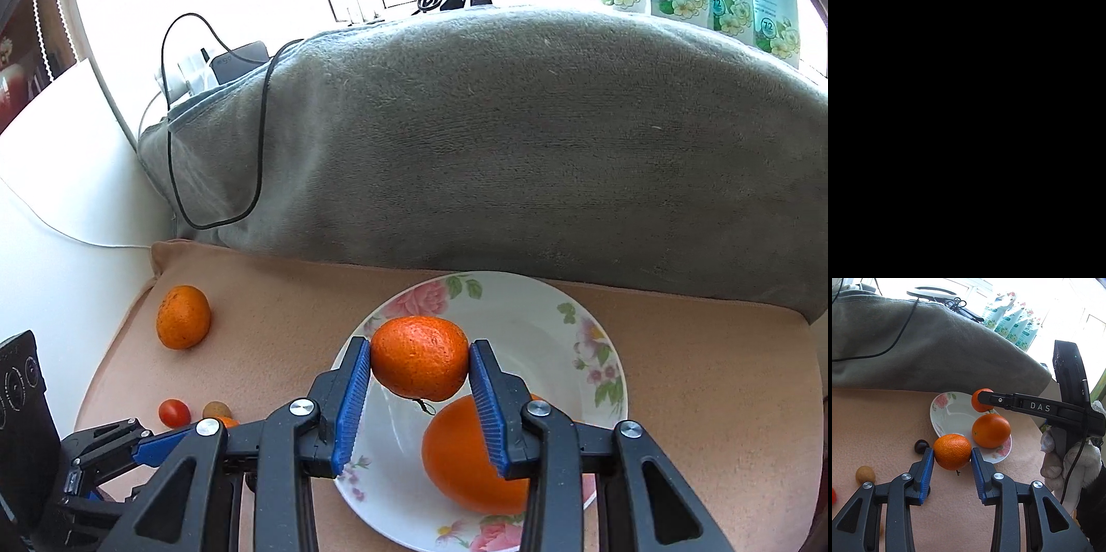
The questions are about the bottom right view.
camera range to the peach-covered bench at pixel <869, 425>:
16.8 cm
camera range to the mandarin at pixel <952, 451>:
10.5 cm
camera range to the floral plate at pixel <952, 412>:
27.7 cm
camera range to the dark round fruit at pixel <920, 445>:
17.9 cm
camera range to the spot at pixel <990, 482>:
7.1 cm
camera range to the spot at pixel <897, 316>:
14.3 cm
